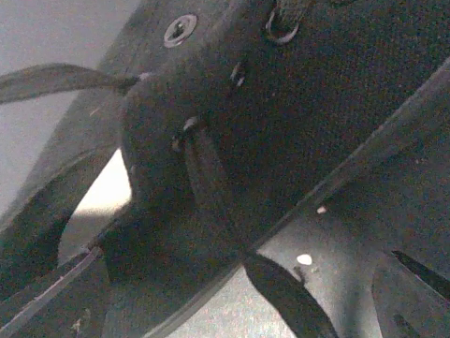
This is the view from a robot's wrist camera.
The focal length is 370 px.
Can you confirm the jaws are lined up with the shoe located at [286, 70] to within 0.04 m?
no
